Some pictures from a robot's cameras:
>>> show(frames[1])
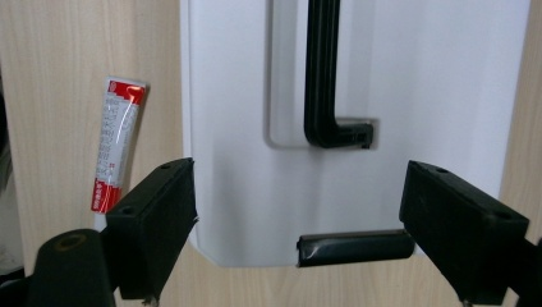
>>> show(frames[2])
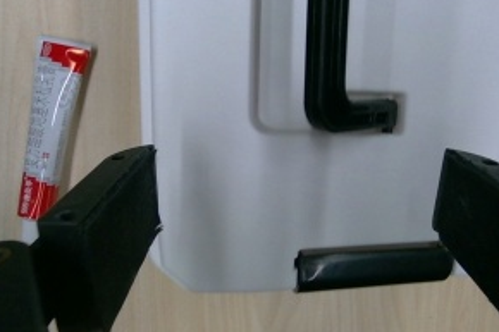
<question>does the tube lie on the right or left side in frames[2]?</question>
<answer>left</answer>
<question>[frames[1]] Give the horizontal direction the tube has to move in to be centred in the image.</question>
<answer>right</answer>
